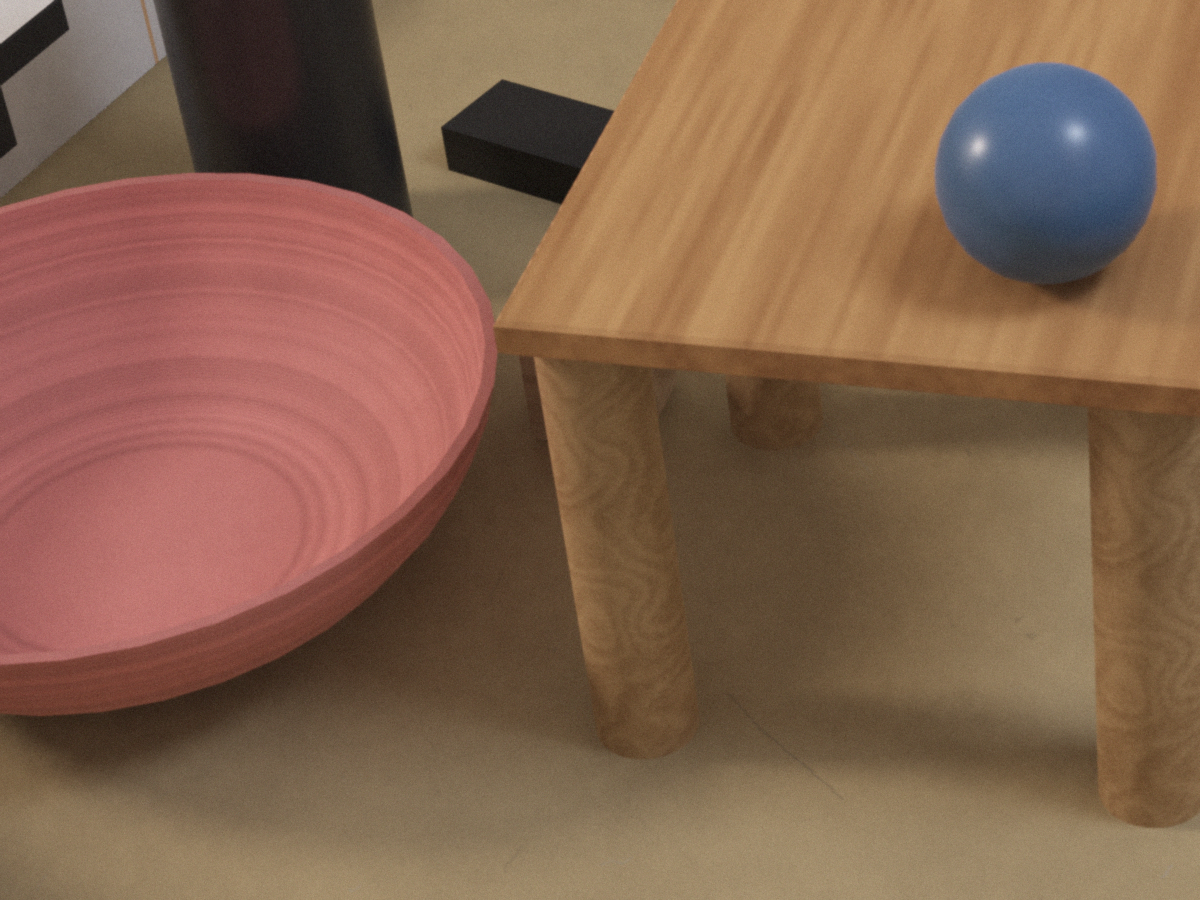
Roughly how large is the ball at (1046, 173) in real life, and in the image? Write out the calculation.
Physical size ~ 3.9 cm
Edges: (934, 173), (1156, 173)
Apparent size = 1156 - 934 = 222 px
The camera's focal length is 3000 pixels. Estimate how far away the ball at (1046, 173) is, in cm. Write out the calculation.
Distance = focal length * physical size / apparent size = 3000 * 3.9 / 222 = 52.7 cm
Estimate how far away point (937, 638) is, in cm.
64.5
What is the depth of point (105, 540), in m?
0.701
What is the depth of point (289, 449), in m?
0.719
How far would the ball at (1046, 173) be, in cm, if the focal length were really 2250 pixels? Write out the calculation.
Distance = focal length * physical size / apparent size = 2250 * 3.9 / 222 = 39.5 cm
